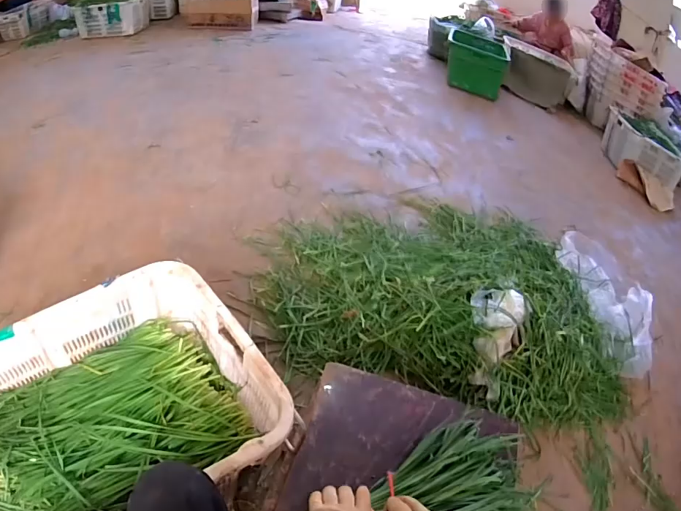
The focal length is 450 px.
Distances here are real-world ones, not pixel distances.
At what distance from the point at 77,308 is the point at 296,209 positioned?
992mm

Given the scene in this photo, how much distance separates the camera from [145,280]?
86.7cm

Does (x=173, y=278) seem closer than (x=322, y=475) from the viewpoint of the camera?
No

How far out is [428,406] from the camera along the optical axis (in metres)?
0.85

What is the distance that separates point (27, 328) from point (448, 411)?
34.13 inches

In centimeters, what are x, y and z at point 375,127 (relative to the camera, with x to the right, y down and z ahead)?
(20.8, -66.5, 229.6)

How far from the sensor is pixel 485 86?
2932 mm

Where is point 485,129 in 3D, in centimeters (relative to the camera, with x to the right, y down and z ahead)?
(94.0, -79.2, 264.1)

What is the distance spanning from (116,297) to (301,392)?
0.54 meters

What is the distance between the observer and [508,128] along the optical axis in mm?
2788

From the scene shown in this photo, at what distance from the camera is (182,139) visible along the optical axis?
191.9cm

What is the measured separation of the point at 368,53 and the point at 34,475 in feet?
11.38

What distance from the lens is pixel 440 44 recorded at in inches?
136.30

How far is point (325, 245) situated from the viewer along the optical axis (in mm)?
1506

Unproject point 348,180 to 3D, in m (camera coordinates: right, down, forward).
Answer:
(0.041, -0.311, 1.871)

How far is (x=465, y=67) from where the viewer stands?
2772 millimetres

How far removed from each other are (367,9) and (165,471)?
5.35 meters

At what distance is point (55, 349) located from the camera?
30.90 inches

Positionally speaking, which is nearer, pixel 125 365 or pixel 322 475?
pixel 322 475

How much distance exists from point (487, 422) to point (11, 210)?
182.9 cm
